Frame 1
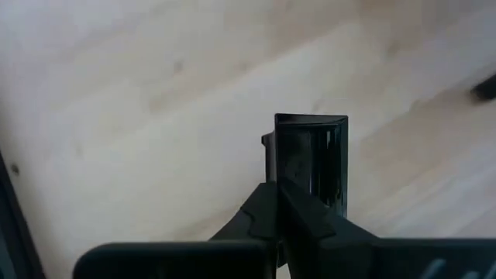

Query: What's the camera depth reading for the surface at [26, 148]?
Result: 18.4 cm
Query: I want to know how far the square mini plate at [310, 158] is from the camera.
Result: 12.2 cm
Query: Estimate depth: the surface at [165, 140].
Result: 19.0 cm
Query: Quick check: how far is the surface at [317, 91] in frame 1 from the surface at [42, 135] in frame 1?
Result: 21.5 cm
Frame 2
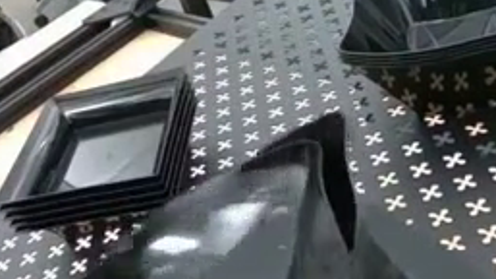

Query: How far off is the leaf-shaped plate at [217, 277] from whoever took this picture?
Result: 7.7 cm
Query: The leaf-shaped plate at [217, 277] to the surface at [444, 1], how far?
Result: 20.4 cm
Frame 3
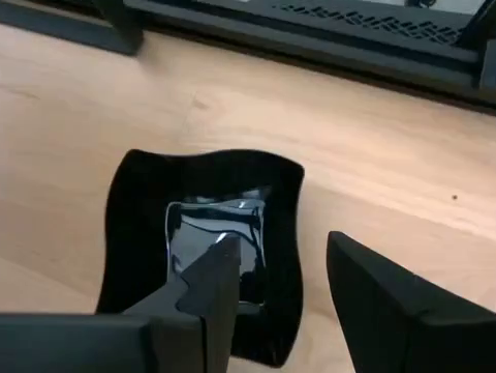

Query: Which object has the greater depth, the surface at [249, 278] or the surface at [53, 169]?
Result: The surface at [53, 169]
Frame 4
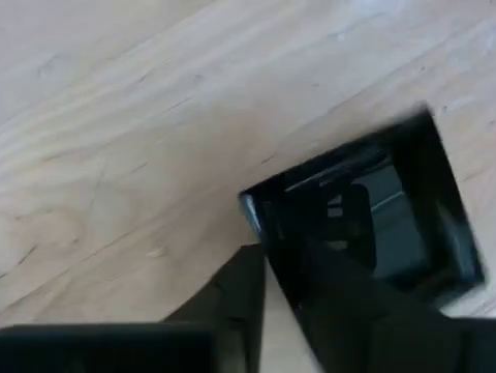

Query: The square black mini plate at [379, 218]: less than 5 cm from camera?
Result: No
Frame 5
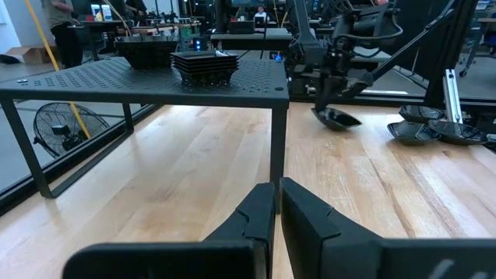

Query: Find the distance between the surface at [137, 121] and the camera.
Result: 61.4 cm
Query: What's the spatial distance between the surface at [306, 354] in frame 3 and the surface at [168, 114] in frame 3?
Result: 15.2 cm
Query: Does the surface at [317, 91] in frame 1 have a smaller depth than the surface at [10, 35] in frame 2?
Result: Yes
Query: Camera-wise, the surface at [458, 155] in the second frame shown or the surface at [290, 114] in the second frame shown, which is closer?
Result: The surface at [458, 155] in the second frame shown
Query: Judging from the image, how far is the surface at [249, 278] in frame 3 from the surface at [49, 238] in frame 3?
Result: 12.0 cm
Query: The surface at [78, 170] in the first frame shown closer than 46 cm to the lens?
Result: Yes
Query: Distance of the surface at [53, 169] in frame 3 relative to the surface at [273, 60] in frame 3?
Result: 14.9 cm
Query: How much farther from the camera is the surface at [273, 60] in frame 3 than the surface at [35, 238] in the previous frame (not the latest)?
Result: 10.0 cm
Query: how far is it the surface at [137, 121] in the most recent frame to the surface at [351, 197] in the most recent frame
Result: 50.4 cm
